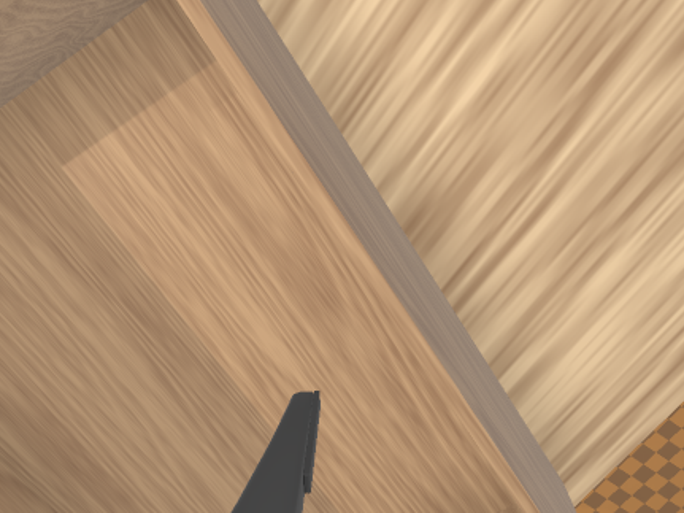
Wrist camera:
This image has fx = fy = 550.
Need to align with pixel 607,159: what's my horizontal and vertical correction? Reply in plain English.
Move 6.3 centimeters to the right and 1.9 centimeters up to align with pixel 607,159.
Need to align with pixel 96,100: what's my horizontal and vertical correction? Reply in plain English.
Move 13.8 centimeters to the left and 4.3 centimeters up to align with pixel 96,100.
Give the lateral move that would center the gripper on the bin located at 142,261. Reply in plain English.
For the bin: 12.8 centimeters to the left.
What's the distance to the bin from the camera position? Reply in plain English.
Its depth is about 23.1 centimeters.
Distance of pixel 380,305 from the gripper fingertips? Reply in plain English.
Around 13.1 centimeters, I'd say.
